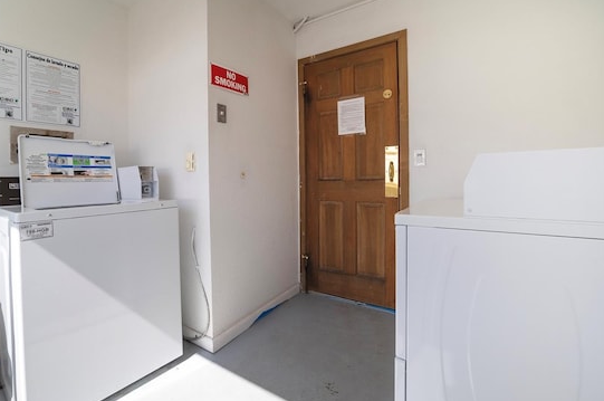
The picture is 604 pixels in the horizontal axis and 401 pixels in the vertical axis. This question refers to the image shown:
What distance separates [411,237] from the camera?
0.84 metres

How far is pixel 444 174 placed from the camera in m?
1.89

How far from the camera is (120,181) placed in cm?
172

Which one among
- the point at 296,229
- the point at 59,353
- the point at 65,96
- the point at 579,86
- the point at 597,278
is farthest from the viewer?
the point at 296,229

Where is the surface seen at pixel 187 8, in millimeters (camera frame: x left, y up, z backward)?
(742, 1251, -1748)

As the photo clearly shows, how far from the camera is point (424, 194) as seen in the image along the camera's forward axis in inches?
77.5

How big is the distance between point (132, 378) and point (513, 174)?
1.89 meters

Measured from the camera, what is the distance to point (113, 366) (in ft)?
4.63

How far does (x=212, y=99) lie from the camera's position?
1.71m

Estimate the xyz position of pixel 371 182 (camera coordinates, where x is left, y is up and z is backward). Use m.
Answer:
(-0.57, 0.15, -2.19)

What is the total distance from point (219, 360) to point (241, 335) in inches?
10.4

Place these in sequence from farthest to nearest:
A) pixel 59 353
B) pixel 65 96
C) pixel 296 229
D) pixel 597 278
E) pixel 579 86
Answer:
pixel 296 229 > pixel 65 96 > pixel 579 86 > pixel 59 353 > pixel 597 278

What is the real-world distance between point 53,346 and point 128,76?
6.18 feet

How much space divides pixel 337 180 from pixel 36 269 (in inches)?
74.6

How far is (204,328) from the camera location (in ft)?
5.96

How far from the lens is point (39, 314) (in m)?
1.20

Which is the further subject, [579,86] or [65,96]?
[65,96]

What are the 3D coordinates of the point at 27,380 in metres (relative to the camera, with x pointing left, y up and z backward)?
(1.10, -0.72, -1.18)

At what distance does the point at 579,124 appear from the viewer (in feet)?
4.89

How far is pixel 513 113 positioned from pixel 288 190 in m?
1.73

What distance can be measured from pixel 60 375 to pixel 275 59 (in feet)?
7.61

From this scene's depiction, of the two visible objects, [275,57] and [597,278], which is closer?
[597,278]

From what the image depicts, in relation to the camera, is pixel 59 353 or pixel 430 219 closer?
pixel 430 219
